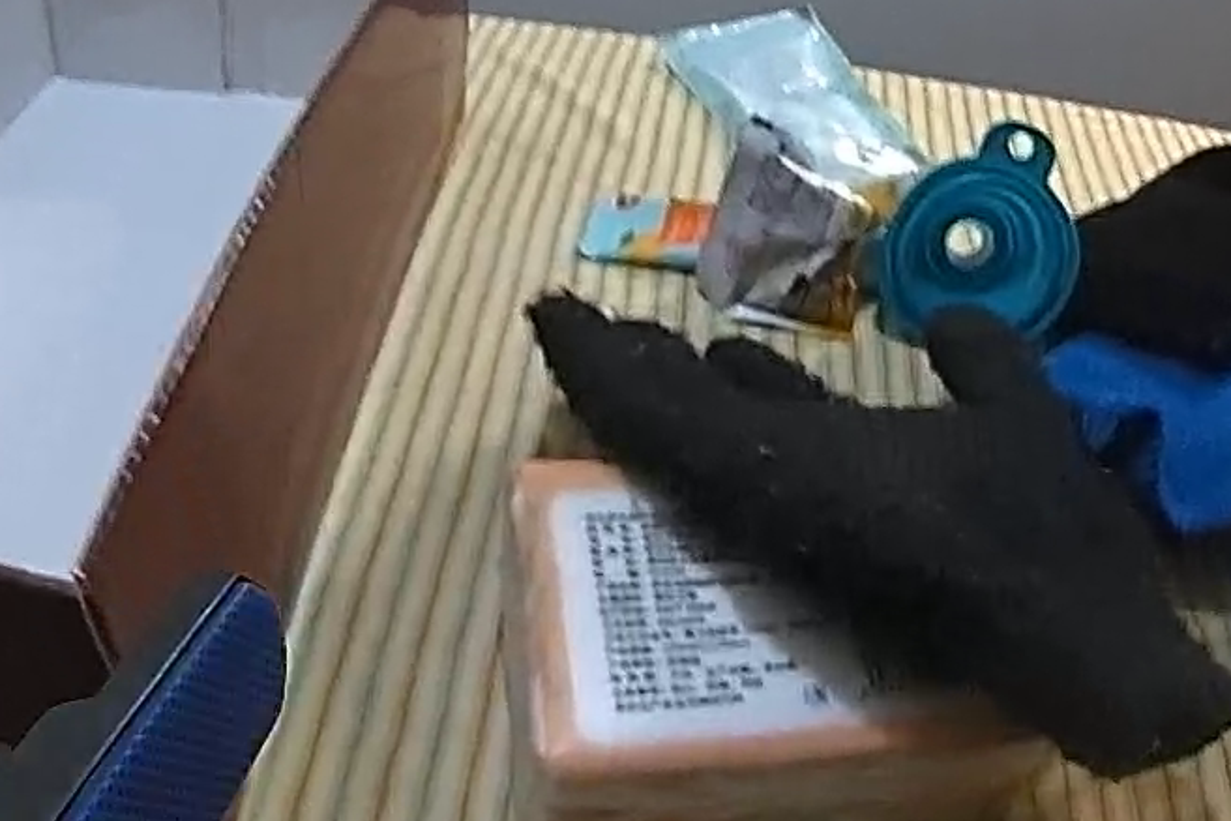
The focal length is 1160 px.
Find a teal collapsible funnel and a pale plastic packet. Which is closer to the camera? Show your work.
Teal collapsible funnel: at (971, 252), depth ≈ 37.4 cm
Pale plastic packet: at (780, 74), depth ≈ 46.9 cm
Depths: 37.4 < 46.9
Closer to the camera: teal collapsible funnel
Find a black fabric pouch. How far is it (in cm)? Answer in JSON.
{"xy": [1224, 214], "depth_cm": 39.5}
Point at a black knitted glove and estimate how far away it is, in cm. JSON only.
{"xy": [881, 529], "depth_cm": 20.9}
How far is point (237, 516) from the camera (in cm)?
20.8
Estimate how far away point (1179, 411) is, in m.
0.31
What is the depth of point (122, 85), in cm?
41.3
